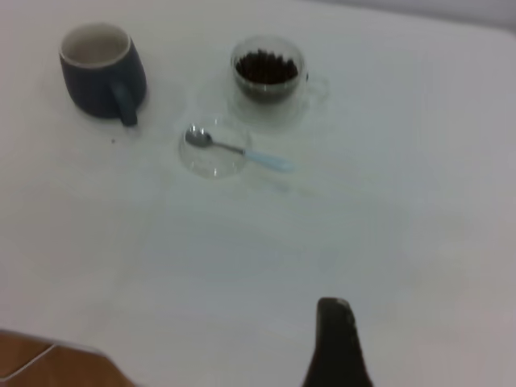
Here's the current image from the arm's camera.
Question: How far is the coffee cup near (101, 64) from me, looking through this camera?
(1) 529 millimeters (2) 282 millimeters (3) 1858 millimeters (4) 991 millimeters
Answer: (1) 529 millimeters

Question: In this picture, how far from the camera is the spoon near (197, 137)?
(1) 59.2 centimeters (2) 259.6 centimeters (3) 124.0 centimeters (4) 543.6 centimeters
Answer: (1) 59.2 centimeters

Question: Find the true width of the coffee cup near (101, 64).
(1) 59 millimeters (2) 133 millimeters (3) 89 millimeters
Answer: (3) 89 millimeters

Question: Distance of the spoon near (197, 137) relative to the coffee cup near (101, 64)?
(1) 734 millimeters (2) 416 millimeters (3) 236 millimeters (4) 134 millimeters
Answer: (4) 134 millimeters

